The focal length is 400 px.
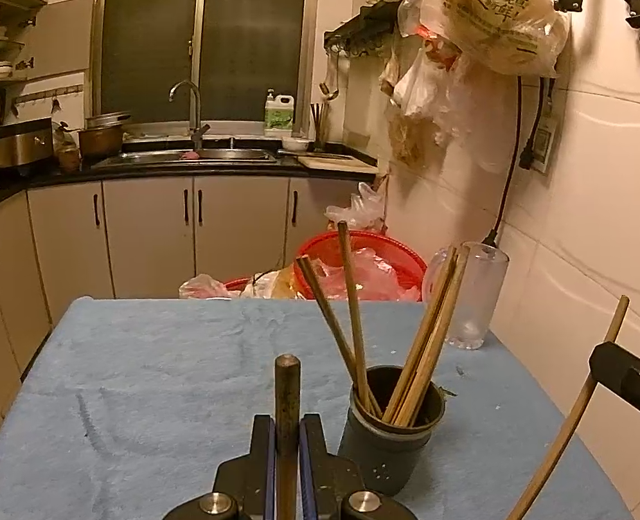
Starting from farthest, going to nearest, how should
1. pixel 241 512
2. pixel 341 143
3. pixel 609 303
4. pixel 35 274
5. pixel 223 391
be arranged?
pixel 341 143, pixel 35 274, pixel 609 303, pixel 223 391, pixel 241 512

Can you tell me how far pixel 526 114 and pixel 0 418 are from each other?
1796 millimetres

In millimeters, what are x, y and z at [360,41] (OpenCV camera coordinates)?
(190, -944, 1504)

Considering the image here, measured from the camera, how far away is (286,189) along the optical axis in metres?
1.51

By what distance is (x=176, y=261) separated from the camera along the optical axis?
60.55 inches

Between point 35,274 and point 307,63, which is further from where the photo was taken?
point 307,63

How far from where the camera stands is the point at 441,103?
0.74 m

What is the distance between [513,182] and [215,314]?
2.071ft

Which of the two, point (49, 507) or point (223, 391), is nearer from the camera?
point (49, 507)

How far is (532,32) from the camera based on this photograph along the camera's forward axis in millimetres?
501

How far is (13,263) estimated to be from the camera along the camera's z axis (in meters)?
1.18

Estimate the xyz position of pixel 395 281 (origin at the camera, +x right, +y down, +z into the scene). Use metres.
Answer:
(0.181, 0.049, 0.933)

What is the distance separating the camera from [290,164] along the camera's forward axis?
59.62 inches

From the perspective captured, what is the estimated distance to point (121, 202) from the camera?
54.90 inches

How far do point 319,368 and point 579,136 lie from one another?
580 millimetres

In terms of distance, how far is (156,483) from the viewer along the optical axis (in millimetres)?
288

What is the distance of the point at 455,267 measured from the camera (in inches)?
13.07

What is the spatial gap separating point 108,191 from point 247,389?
49.63 inches

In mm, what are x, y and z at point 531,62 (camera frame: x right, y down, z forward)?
(362, -351, 544)

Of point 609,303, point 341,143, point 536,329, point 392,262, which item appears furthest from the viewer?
point 341,143

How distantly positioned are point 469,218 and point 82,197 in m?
1.36

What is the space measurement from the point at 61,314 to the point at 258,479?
1850 millimetres

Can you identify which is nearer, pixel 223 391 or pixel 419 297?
pixel 223 391
